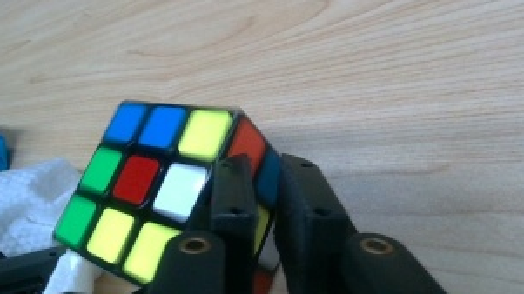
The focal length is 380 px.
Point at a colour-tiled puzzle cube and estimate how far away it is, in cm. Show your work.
Pixel: (145, 181)
Opposite edges: (136, 282), (223, 108)
Apparent size = √((223 - 136)² + (282 - 108)²) = 195 px
Physical size ≈ 5.1 cm
Distance from the camera = focal length · physical size / apparent size = 380 · 5.1 / 195 = 9.9 cm
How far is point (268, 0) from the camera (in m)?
0.21
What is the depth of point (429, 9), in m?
0.16
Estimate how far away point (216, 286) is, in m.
0.06
